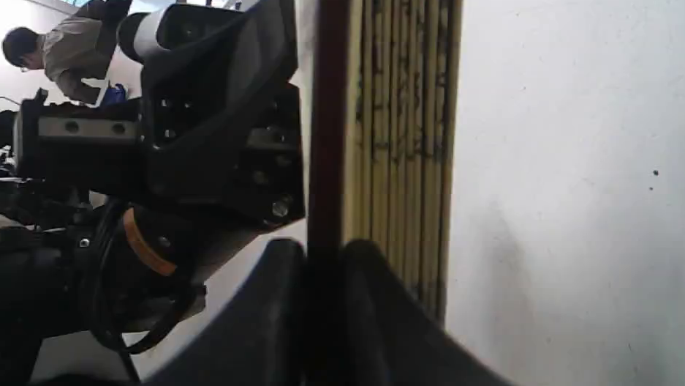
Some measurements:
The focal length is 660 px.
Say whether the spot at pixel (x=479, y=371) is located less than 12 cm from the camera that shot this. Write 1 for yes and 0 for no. 1
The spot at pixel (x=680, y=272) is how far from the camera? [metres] 0.234 m
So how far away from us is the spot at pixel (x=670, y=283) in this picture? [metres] 0.237 m
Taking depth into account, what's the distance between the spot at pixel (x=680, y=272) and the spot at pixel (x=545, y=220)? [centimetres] 6.7 cm
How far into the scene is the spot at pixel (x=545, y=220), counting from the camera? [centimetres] 29.4 cm
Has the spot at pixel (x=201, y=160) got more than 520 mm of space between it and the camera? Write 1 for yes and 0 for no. 0
